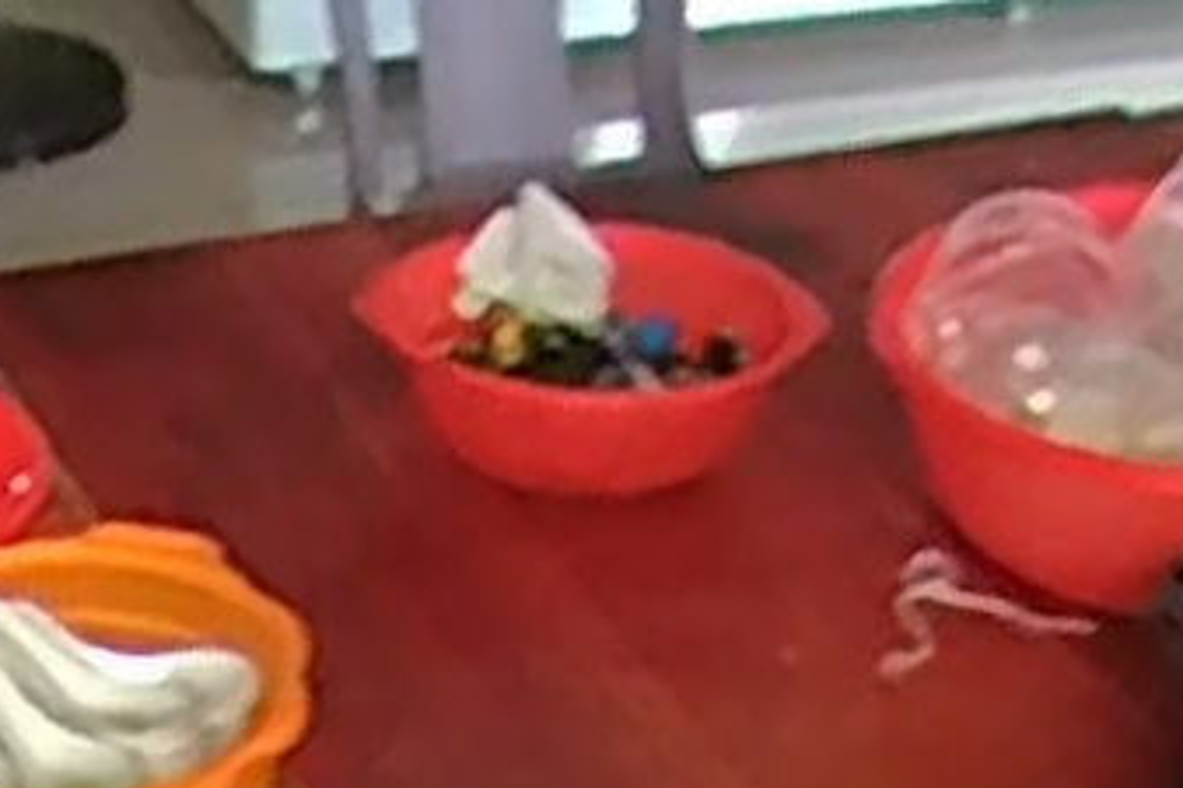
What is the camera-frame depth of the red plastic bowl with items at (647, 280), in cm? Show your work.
Edges: (396, 357), (829, 318)
True size across the view: about 23.3 cm
Apparent size = sqrt((829 - 396)^2 + (357 - 318)^2) = 435 px
Focal length: about 2640 px
Distance = focal length * true size / apparent size = 2640 * 23.3 / 435 = 141.4 cm
